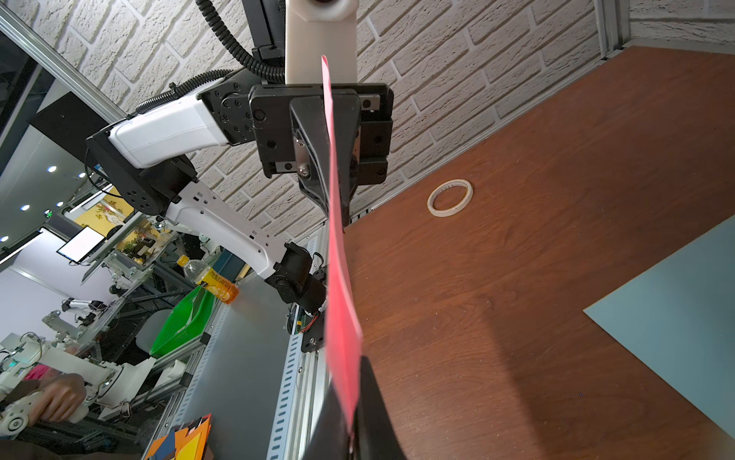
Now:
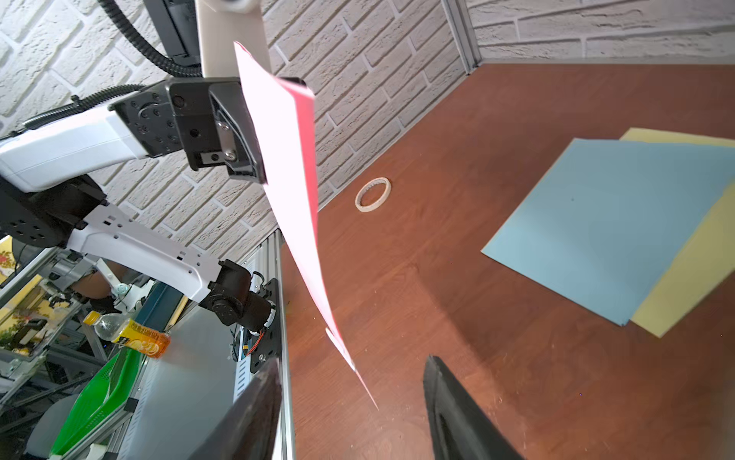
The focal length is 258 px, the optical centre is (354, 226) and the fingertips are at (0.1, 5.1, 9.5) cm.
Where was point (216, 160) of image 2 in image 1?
[289, 169]
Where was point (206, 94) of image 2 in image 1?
[286, 108]
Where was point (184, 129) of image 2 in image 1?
[262, 141]
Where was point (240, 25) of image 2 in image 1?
[330, 34]
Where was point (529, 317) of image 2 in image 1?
[642, 424]
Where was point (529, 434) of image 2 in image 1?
out of view
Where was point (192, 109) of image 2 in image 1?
[271, 122]
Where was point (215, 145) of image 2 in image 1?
[290, 156]
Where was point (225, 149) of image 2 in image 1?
[299, 163]
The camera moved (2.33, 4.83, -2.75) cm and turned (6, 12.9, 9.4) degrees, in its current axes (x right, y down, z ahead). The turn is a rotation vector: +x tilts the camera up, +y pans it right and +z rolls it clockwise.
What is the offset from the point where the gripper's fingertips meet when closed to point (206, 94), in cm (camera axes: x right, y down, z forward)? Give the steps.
Same point in image 1: (286, 108)
Lens distortion: small
Without the rotation = (286, 108) rotated by (-6, -12.9, -9.4) degrees = (205, 148)
Parallax in y = 148 - 94 = 54 px
Pixels from centre = 148 - 226 = -78 px
Depth = (focal length * move down - pixels from centre * move ahead) / parallax = (258 * 4.83 - (-78) * (-2.75)) / 54 = (1246.14 - 214.5) / 54 = 1031.64 / 54 = 19.1 cm
Right of the camera: about -11.0 cm
Down from the camera: about -9.0 cm
Offset = (right, down, depth) - fingertips = (-11.0, -9.0, 19.1) - (0.1, 5.1, 9.5) = (-11.1, -14.1, 9.6) cm
Would the fingertips close on that exact spot? no
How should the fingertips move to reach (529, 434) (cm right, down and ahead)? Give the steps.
Same point in image 1: out of view, so can't triangulate
Depth: about 22.3 cm
Right of the camera: about 15.2 cm
Down from the camera: about 16.8 cm
Offset = (right, down, depth) - fingertips = (15.2, 16.8, 22.3) - (0.1, 5.1, 9.5) = (15.1, 11.7, 12.8) cm
Would the fingertips close on that exact spot? no
